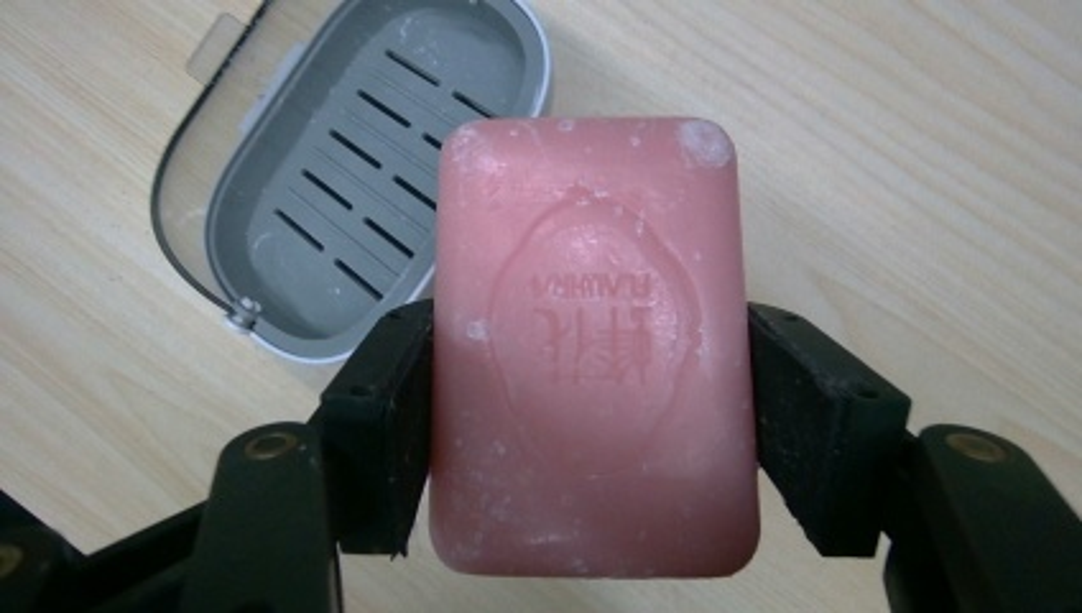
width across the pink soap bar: 4.9cm
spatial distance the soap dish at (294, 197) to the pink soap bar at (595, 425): 14.7cm
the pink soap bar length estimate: 7.1cm
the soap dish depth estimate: 18.7cm
